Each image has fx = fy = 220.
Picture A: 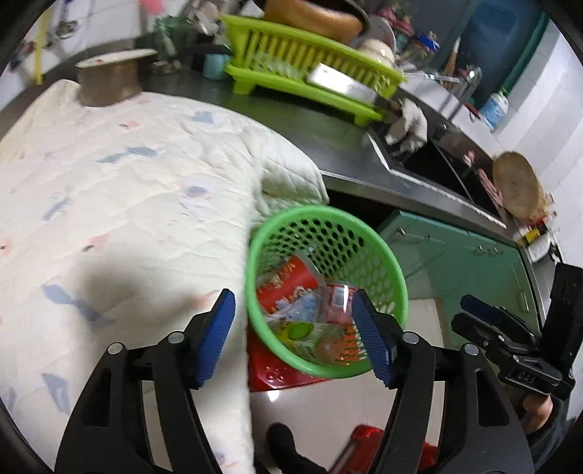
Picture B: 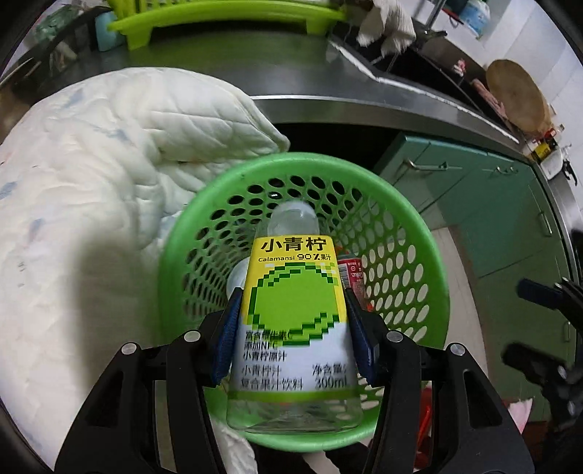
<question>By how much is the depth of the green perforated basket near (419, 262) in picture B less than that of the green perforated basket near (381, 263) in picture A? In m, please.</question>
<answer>0.165</answer>
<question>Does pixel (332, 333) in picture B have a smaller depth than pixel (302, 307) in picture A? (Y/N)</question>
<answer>Y</answer>
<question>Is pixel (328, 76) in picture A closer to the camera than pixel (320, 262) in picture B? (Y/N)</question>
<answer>N</answer>
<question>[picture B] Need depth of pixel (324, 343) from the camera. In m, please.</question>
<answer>0.086</answer>
